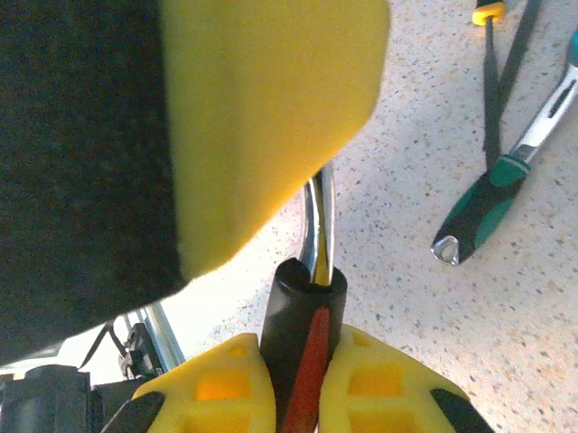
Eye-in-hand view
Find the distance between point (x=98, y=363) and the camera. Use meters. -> That's 0.525 m.
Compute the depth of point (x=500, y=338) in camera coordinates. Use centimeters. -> The depth is 18.3 cm.
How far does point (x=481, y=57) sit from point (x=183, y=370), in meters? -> 0.241 m
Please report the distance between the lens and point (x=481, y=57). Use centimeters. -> It's 21.6 cm away.
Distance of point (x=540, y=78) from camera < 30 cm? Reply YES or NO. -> YES
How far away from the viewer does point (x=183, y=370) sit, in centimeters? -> 7.0 cm, roughly.
